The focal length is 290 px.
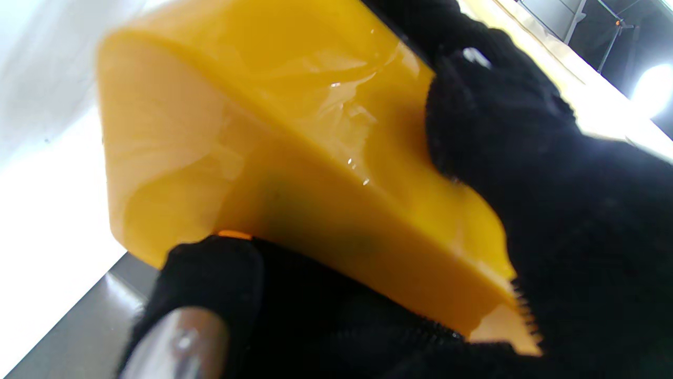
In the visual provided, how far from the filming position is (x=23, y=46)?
0.149 meters

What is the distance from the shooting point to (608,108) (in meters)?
0.893

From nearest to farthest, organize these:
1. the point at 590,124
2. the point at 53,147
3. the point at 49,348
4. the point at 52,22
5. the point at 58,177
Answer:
the point at 52,22, the point at 53,147, the point at 58,177, the point at 49,348, the point at 590,124

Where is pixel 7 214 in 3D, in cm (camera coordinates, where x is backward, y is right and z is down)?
(-21.2, -24.8, 1.8)

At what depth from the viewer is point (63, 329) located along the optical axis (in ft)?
1.399

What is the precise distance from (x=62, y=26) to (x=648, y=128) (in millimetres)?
1404

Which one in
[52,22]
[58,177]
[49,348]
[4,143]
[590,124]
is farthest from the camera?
[590,124]

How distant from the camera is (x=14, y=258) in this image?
0.251 metres

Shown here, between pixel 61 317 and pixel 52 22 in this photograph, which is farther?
pixel 61 317

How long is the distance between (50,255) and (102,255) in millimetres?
113

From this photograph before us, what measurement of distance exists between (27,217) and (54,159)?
0.205ft

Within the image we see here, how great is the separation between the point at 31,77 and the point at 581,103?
118.3 cm

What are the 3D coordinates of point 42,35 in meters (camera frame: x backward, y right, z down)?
(-0.153, -0.160, -0.085)

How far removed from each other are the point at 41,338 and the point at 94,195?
12.01 inches

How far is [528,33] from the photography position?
871 millimetres

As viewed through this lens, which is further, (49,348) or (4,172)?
(49,348)

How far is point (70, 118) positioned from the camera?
0.203 m

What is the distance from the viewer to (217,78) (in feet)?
0.211

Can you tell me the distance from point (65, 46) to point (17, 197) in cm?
12.7

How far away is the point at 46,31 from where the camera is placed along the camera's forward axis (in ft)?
0.500

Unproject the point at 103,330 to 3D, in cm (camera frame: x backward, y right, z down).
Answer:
(-43.5, -35.6, 21.5)

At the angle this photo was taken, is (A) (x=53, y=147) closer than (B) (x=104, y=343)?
Yes

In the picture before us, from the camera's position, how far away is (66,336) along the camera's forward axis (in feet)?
1.392
